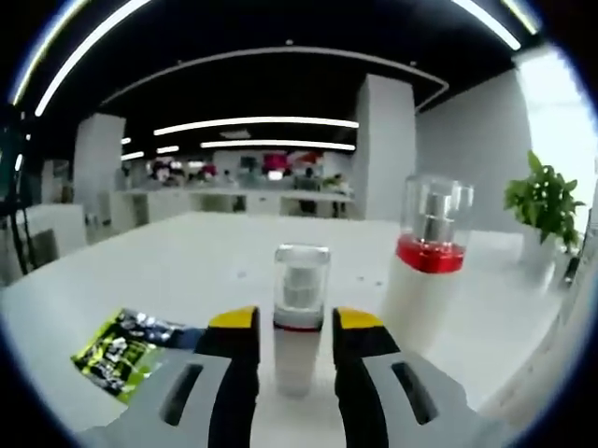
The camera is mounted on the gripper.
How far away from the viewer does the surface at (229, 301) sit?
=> ~24.1 cm
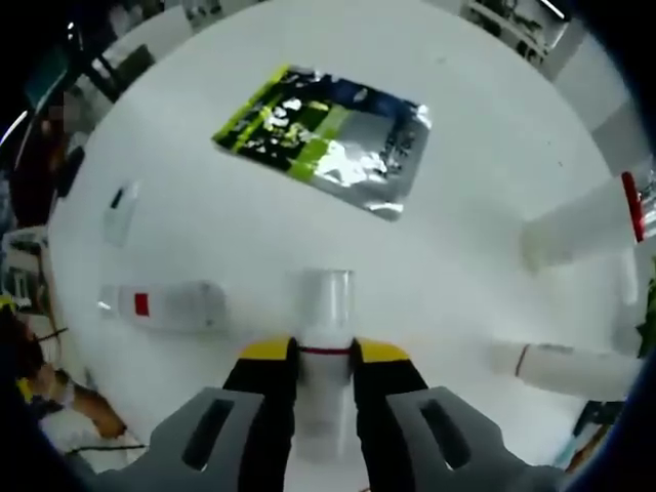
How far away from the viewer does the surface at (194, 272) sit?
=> ~13.3 cm
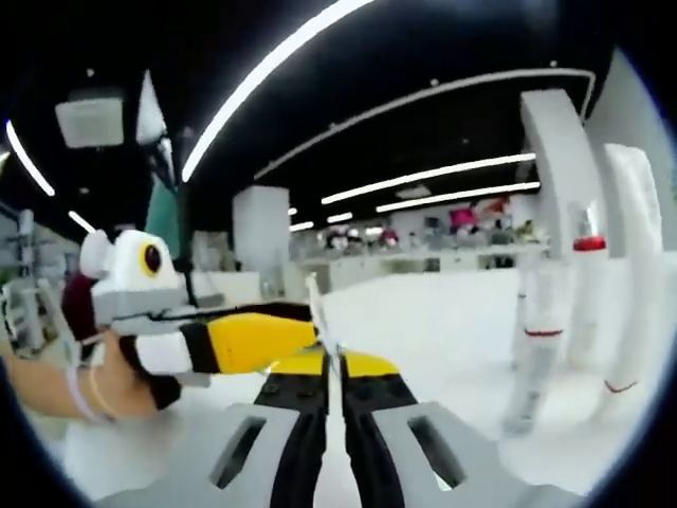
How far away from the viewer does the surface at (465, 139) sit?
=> ~302.5 cm
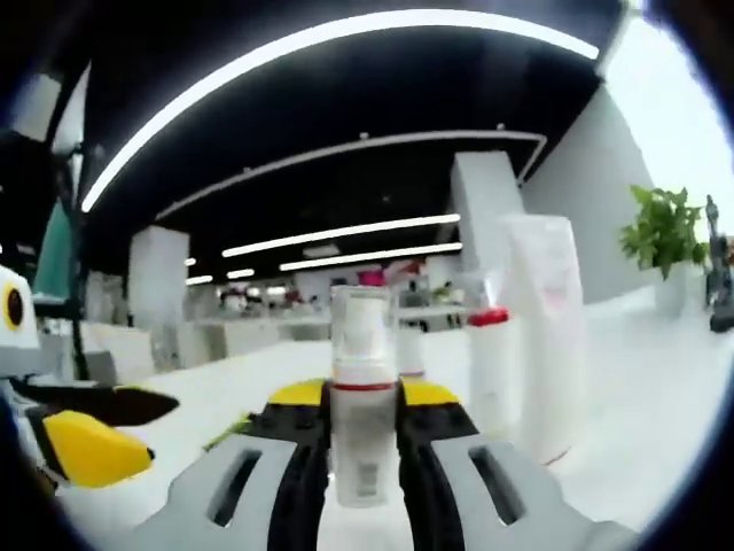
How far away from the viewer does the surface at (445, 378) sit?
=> ~38.7 cm
